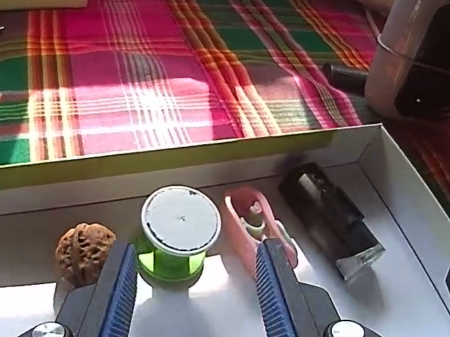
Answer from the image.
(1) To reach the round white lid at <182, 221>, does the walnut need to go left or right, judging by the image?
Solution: right
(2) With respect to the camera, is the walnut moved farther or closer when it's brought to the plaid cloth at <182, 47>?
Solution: farther
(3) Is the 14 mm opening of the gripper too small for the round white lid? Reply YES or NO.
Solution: YES
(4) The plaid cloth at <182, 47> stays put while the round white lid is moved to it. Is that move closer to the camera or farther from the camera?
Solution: farther
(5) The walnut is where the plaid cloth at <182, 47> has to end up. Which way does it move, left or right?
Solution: left
